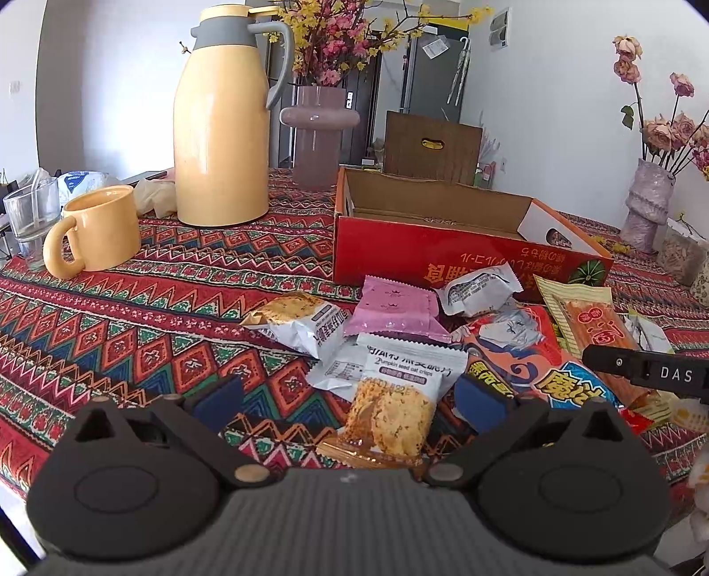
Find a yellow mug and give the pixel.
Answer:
(98, 231)

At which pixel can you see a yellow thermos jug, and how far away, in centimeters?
[222, 124], 35.0 centimeters

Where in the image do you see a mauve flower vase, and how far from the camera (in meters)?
(319, 138), 0.556 meters

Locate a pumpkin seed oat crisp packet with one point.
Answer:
(390, 399)

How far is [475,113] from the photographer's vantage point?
7.650 feet

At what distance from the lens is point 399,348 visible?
0.182m

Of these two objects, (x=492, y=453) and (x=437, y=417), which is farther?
(x=437, y=417)

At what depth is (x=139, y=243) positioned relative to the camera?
1.140 ft

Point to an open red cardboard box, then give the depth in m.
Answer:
(399, 262), 0.299 m

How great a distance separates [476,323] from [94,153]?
385.8 cm

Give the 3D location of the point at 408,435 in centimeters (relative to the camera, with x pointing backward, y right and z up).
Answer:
(-15.2, 2.9, -6.9)

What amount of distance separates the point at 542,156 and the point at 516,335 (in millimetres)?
1626

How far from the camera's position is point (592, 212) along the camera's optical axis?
3.325 ft

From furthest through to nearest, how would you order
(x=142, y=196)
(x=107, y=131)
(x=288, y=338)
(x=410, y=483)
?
1. (x=107, y=131)
2. (x=142, y=196)
3. (x=288, y=338)
4. (x=410, y=483)

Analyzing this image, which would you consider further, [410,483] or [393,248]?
[393,248]

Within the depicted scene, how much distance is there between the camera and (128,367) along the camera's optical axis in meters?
0.196

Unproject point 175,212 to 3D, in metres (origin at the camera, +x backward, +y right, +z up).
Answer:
(-0.457, -0.274, 0.130)

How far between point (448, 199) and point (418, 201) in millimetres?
48

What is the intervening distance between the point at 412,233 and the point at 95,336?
0.288m

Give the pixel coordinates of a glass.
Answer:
(31, 213)

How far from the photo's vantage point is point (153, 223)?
0.419 metres

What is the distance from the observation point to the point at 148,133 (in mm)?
2401

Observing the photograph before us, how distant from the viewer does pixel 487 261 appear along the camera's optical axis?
29.2cm
